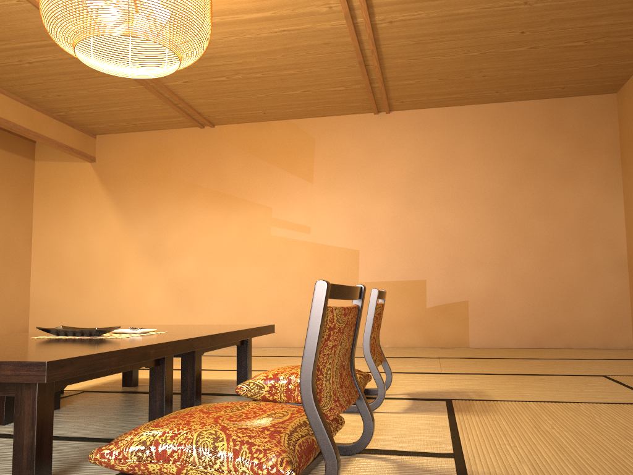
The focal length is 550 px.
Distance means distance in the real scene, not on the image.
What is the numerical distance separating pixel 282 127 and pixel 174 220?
1624 millimetres

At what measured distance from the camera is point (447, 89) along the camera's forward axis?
529 centimetres

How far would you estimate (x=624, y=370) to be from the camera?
371 cm

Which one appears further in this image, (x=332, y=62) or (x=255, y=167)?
(x=255, y=167)

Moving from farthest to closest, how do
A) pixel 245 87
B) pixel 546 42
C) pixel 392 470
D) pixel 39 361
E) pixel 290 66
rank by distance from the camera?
1. pixel 245 87
2. pixel 290 66
3. pixel 546 42
4. pixel 392 470
5. pixel 39 361

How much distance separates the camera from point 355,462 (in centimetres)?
168

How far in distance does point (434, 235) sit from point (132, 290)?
3447mm

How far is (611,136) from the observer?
541cm

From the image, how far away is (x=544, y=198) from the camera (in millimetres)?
5481

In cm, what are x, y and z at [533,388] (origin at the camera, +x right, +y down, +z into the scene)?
(118, 76, 298)

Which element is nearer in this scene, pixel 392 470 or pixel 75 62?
pixel 392 470

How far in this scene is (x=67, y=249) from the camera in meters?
6.52

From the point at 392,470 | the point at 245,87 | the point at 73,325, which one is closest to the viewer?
the point at 392,470

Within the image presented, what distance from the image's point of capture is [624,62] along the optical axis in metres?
4.71

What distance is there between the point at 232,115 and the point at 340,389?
4.90 metres

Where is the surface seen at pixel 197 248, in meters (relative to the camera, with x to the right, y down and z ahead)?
(-1.34, 0.01, 6.19)

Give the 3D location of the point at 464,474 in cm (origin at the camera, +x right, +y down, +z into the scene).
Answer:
(42, 64, 155)

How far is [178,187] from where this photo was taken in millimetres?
6304

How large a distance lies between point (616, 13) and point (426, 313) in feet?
10.1

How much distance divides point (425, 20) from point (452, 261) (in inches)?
98.6

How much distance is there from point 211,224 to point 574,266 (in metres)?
3.83

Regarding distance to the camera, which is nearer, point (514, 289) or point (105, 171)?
point (514, 289)

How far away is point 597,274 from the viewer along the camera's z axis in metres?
5.32
